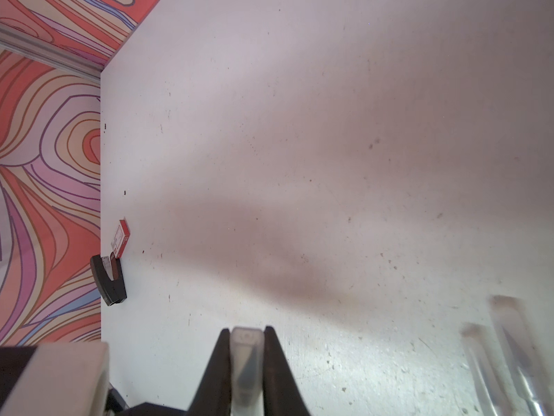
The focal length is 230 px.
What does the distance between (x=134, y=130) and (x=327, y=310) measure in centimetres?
44.8

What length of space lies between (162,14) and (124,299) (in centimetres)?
50.0

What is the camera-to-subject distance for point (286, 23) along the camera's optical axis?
237 mm

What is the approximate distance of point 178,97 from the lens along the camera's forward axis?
0.344 m

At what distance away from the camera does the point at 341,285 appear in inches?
8.02

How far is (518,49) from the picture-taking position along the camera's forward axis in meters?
0.151

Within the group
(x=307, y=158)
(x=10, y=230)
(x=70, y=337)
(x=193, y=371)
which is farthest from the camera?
(x=70, y=337)

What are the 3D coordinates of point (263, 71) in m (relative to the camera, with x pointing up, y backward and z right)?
(0.138, -0.252, -0.016)

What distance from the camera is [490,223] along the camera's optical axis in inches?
6.13

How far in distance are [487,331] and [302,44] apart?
24.7cm

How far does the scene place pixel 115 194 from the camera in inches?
18.54

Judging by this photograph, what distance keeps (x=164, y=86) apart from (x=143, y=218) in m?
0.218

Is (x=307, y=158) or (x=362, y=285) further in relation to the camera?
(x=307, y=158)

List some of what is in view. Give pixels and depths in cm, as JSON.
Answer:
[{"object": "small red box", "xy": [121, 237], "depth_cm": 43.5}]

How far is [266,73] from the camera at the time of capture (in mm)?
250

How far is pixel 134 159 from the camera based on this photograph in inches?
16.65

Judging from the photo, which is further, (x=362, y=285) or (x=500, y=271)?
(x=362, y=285)

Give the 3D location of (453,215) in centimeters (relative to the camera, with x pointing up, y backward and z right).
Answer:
(-0.4, -16.5, 11.2)
